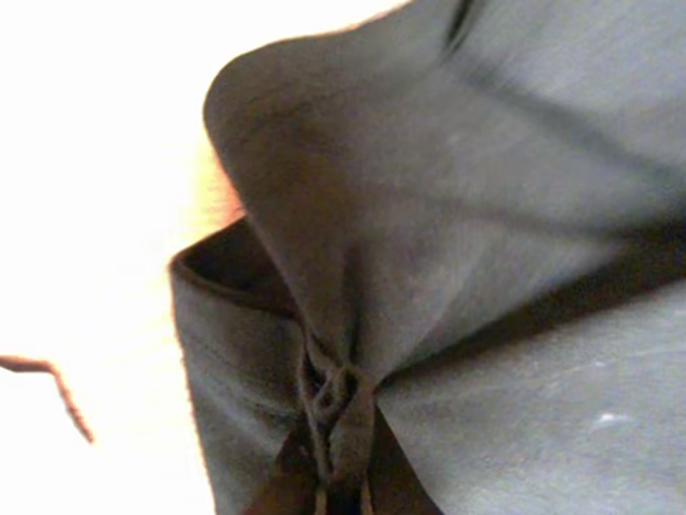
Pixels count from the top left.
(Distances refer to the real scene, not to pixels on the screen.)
point-to-point distance the spot at pixel (518, 252)–the spot at pixel (60, 449) - 0.224 meters
measured distance the spot at pixel (510, 326) to the spot at pixel (137, 435) - 0.173 meters
depth reading for the spot at pixel (518, 252) - 0.180 meters
far object the spot at pixel (139, 479) vs the spot at pixel (510, 326) - the spot at pixel (139, 479)
